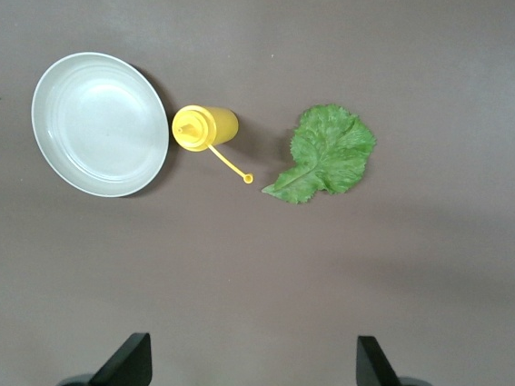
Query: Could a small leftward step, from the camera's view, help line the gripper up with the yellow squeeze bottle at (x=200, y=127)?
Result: Yes.
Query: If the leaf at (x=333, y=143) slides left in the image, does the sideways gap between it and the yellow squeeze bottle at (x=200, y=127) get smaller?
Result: Yes.
